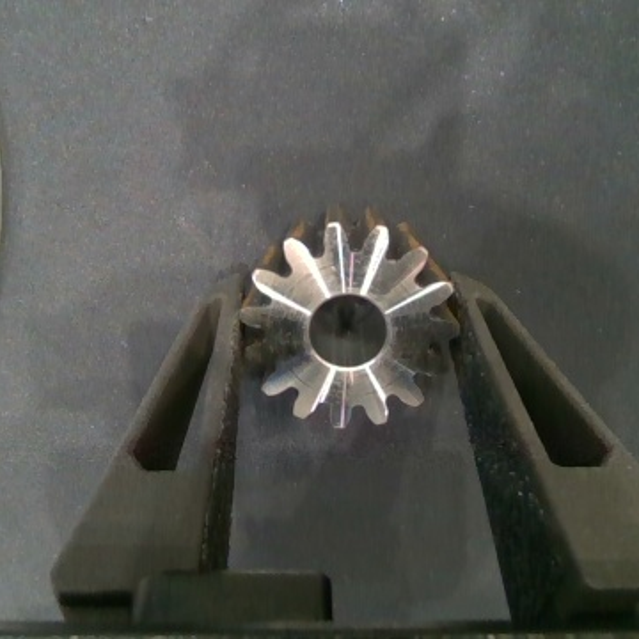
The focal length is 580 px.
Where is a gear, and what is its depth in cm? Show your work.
Pixel: (347, 309)
Edges: (341, 427), (349, 244)
Span in pixels = √((349 - 341)² + (427 - 244)²) = 183 px
Actual span ≈ 3.6 cm
Depth = focal length × actual span / span in pixels = 580 × 3.6 / 183 = 11.4 cm
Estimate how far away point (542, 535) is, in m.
0.071
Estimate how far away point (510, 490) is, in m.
0.083
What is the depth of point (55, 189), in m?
0.130
